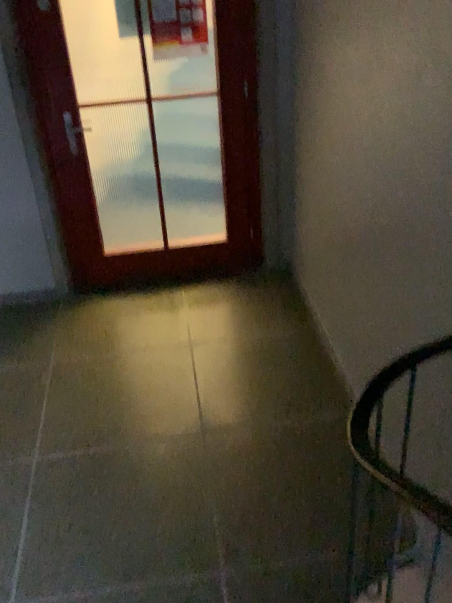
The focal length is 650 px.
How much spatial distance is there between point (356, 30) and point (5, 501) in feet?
7.28

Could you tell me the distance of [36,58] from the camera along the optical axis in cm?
326

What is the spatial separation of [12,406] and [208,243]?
1.51 m

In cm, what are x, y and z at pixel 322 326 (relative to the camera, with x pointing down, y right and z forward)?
(13, 49, 333)

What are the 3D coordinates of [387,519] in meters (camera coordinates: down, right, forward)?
(0.73, 0.54, 2.21)

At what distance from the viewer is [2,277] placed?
3.82 meters

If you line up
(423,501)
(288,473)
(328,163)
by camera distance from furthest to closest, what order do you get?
(328,163)
(288,473)
(423,501)

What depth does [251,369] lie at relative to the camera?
10.5ft

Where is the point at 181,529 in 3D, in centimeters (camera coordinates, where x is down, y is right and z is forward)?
(84, -17, 244)

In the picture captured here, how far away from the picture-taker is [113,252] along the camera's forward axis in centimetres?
388

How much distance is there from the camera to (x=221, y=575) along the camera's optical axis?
89.6 inches

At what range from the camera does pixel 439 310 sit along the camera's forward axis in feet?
6.25

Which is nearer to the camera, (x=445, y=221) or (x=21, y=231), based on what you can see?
(x=445, y=221)

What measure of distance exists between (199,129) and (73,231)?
3.08 feet

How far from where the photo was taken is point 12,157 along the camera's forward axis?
3.45 meters

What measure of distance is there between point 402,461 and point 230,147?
7.04 ft

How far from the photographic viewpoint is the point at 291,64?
323cm

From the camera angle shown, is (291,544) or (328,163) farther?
(328,163)

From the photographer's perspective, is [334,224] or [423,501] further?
[334,224]

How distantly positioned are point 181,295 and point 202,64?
4.26 feet

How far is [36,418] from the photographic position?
9.86ft

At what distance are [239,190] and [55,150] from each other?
1.06 m

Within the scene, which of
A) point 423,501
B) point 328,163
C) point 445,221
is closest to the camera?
point 423,501
